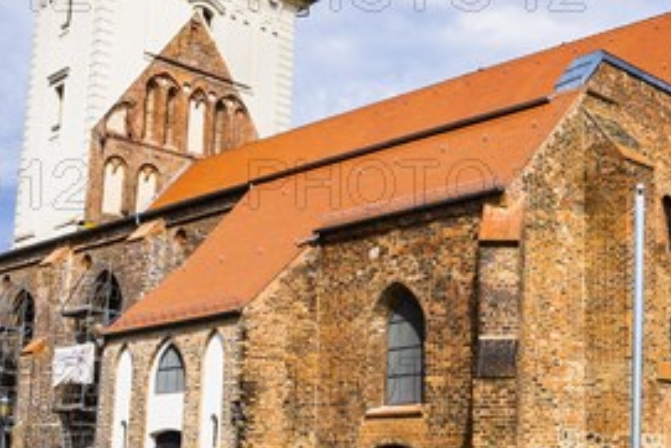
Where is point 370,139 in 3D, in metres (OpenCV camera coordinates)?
(0.93, -2.22, 30.03)

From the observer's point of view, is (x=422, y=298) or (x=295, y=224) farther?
(x=295, y=224)

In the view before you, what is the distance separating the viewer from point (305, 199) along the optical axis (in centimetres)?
2793

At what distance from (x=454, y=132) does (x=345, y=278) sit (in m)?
4.80

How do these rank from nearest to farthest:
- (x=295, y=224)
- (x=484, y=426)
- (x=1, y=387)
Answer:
(x=484, y=426) → (x=295, y=224) → (x=1, y=387)

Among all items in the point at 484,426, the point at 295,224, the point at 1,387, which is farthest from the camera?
the point at 1,387

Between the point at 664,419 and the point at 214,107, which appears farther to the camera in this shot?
the point at 214,107

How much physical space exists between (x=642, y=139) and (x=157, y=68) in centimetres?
2117

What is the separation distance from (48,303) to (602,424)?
67.8 ft

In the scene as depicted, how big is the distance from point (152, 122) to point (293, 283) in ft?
57.7

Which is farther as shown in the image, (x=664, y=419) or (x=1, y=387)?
(x=1, y=387)

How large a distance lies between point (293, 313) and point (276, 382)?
144 cm

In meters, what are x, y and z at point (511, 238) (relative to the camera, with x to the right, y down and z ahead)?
(2.98, 0.25, 19.04)

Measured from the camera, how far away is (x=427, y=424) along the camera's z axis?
67.1 feet

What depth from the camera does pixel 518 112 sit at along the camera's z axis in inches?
954

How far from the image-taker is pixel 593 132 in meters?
21.0

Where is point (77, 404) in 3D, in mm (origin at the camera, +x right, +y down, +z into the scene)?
(-6758, 4814, 31164)

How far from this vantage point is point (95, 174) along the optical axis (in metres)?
38.1

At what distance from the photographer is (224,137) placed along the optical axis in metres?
41.4

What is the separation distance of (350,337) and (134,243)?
38.9 ft

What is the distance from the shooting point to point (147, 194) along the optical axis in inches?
1512

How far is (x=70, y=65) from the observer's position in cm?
4089

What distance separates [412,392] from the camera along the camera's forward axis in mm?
21413
